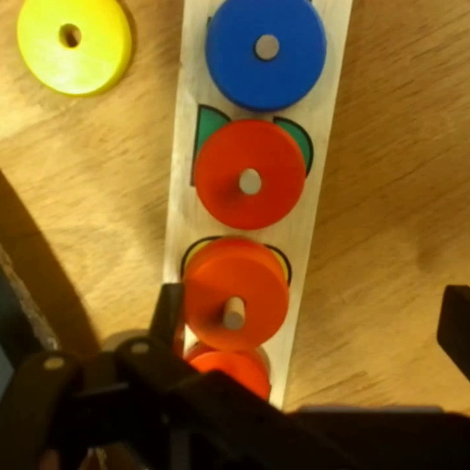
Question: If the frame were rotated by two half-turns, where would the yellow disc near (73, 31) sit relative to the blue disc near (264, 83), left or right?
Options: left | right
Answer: left

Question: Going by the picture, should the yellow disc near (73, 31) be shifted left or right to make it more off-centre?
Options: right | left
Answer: left

